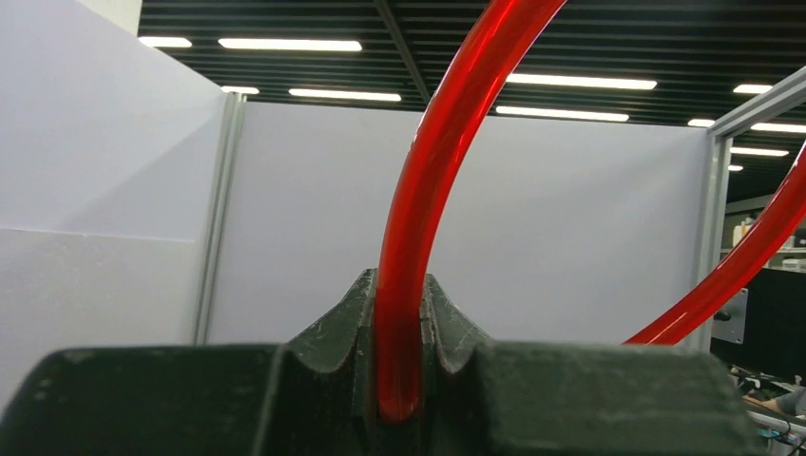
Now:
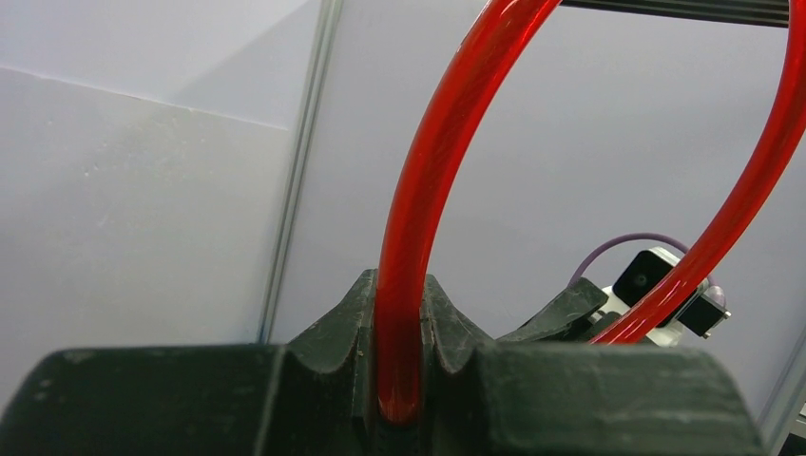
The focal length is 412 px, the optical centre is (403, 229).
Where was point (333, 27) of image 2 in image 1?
[235, 143]
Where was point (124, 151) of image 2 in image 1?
[1, 288]
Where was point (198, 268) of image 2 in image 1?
hidden
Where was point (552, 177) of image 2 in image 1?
[454, 260]
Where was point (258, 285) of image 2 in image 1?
hidden
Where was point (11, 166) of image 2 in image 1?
out of view
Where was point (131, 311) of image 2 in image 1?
out of view
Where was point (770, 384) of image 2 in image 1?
hidden
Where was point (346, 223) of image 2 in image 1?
[263, 330]
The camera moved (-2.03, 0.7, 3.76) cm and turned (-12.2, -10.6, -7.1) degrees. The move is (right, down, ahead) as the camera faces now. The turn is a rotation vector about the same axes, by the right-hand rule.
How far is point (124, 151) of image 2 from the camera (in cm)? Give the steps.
Match in image 1: (1, 288)
Lens distortion: small
Corrected for the turn = (1, 288) rotated by (12.2, 10.6, 7.1) degrees = (128, 159)
Shift in y = 159 - 151 = 8 px, too small to triangulate
Depth by eye ≈ 63.1 cm
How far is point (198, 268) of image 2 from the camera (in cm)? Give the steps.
Match in image 1: hidden, so can't triangulate
Depth by eye ≈ 82.6 cm
